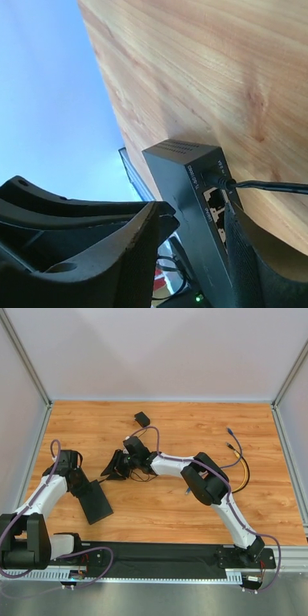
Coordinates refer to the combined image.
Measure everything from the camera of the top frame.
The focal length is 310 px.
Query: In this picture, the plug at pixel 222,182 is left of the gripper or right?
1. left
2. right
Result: 2.
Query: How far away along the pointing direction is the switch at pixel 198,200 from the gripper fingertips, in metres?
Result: 0.019 m
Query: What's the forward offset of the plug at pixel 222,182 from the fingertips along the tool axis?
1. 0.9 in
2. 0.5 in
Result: 1.
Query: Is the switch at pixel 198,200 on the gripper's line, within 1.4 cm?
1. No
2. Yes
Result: 1.
